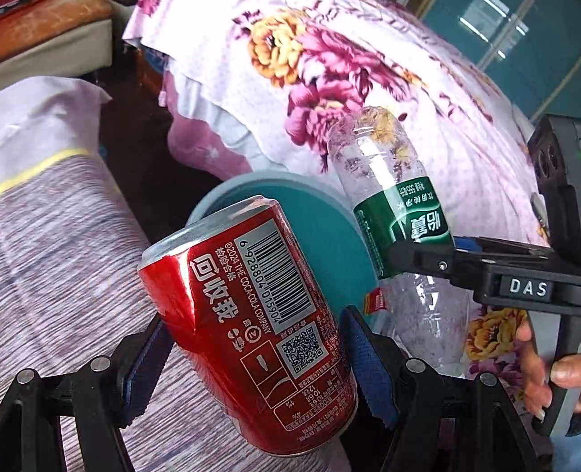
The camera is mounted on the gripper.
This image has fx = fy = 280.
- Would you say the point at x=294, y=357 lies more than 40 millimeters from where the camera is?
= yes
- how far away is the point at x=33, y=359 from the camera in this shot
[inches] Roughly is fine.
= 4
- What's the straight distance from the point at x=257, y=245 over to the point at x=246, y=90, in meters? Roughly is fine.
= 0.39
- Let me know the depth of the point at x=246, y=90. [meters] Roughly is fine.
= 0.39
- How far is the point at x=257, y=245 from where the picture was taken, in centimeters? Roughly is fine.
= 8
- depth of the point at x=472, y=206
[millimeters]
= 287
